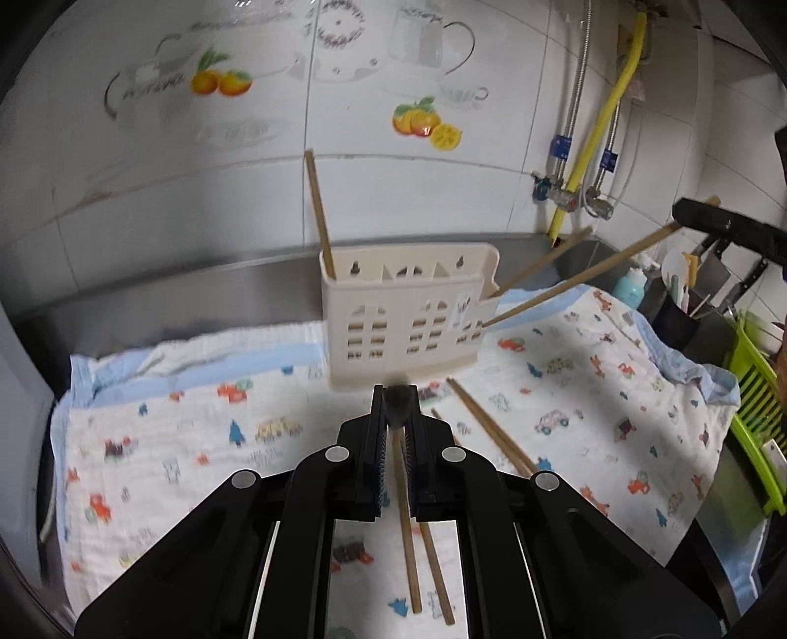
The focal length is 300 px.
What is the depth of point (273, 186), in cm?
29.3
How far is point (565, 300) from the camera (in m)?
0.54
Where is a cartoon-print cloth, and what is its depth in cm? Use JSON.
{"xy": [572, 382], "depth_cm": 37.4}
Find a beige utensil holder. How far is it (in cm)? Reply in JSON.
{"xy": [403, 309], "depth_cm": 27.6}
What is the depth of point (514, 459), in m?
0.28
